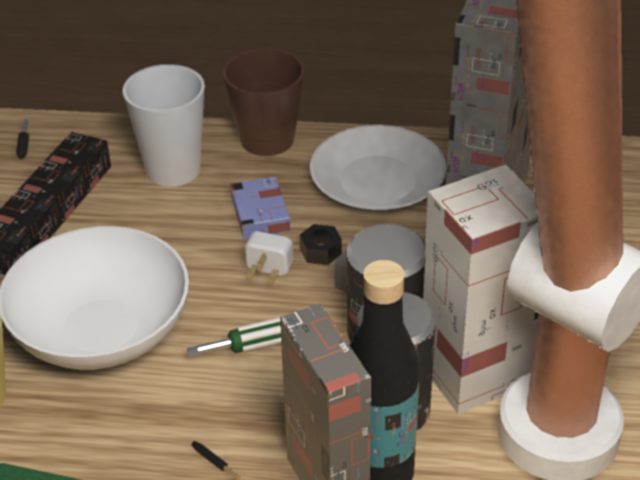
Operator: So how far is the nut at x=320, y=237 from the box at x=324, y=399? (Unit: mm)
Robot: about 385 mm
Operator: So how far is the plug at x=23, y=141 from pixel x=593, y=208? (Unit: mm)
Robot: about 774 mm
Operator: So how far is pixel x=49, y=182 from pixel x=383, y=280? (Unit: mm)
Robot: about 529 mm
